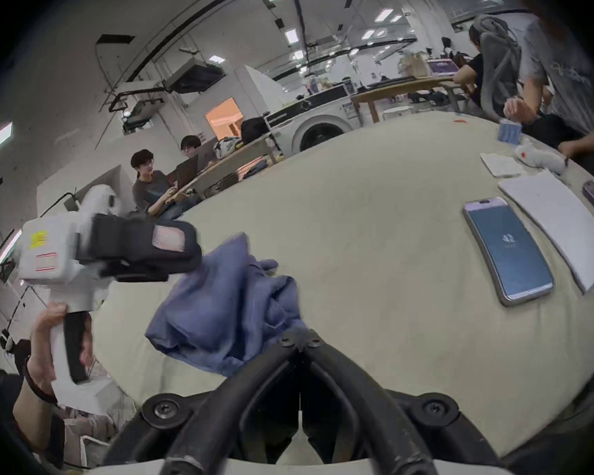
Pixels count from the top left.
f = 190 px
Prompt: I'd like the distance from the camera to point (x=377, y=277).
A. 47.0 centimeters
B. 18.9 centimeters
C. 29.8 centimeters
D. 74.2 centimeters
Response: B.

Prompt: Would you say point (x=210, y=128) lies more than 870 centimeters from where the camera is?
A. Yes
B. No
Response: B.

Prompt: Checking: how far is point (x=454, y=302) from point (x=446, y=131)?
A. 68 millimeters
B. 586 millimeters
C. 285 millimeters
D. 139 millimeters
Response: B.

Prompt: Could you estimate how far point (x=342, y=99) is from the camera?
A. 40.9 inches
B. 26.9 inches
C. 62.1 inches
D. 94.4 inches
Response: A.

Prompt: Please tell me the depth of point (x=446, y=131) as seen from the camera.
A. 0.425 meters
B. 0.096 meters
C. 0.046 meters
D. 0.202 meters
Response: A.

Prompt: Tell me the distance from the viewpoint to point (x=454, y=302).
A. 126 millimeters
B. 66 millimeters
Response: A.

